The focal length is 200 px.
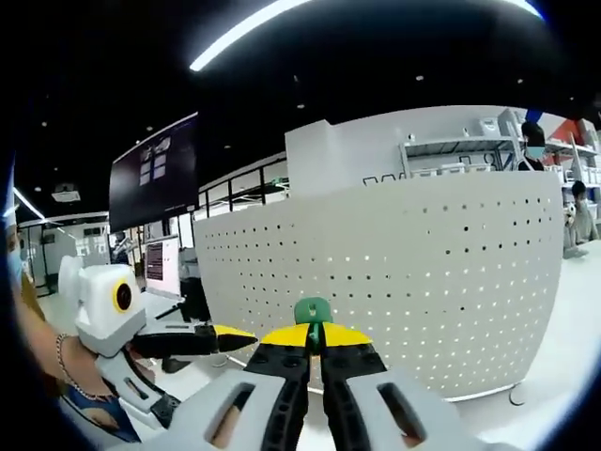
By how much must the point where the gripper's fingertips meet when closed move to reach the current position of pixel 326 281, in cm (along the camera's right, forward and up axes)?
(0.9, 14.5, -1.6)

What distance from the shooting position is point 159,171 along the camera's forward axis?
534mm

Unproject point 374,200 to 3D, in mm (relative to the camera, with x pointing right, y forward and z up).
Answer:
(76, 233, 37)

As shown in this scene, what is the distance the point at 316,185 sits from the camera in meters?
2.80

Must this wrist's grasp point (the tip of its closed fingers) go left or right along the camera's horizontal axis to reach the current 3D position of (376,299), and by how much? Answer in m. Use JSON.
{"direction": "right", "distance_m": 0.073}

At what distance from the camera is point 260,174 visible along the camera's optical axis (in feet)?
13.16

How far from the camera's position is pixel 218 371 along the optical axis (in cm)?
36.4

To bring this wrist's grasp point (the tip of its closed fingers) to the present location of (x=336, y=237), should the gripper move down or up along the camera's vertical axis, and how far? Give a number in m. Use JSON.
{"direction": "up", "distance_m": 0.047}

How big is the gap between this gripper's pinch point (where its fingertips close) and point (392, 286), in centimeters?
13.8

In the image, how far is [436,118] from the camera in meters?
2.01

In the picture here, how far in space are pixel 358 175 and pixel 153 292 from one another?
8.581 feet

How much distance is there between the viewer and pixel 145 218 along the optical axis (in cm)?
55.4

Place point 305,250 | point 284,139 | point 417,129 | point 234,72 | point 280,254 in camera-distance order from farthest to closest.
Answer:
point 284,139 > point 417,129 > point 234,72 > point 280,254 > point 305,250

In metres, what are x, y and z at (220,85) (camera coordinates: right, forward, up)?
(-1.132, 1.776, 1.788)

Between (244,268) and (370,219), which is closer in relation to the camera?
(370,219)

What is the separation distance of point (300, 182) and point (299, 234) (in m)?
2.72

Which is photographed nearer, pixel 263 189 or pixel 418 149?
pixel 418 149

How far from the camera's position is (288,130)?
3035mm

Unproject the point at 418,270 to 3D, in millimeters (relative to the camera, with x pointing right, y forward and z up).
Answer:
(130, 214, -48)

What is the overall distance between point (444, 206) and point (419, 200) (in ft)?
0.11

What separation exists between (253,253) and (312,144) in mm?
2801

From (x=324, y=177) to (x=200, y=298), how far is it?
2.43m

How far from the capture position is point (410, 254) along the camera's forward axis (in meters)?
0.22

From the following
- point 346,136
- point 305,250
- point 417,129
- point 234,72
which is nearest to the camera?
point 305,250

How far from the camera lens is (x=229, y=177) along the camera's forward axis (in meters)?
4.39

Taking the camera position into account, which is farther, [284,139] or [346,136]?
[284,139]

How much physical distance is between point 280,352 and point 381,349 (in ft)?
0.79
